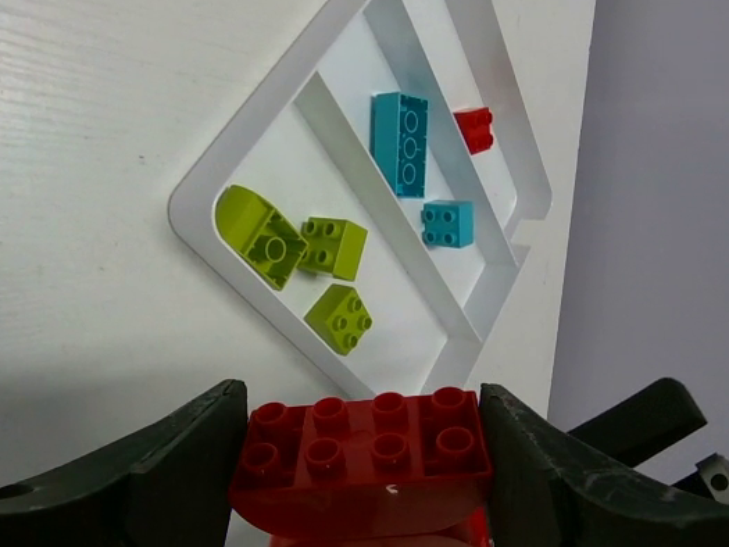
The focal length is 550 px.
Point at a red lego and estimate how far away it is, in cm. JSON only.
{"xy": [472, 121], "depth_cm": 40.6}
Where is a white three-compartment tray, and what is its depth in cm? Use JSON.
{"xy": [295, 145], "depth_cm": 30.6}
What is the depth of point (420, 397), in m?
0.14
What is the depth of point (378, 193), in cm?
33.7
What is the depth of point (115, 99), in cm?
23.1
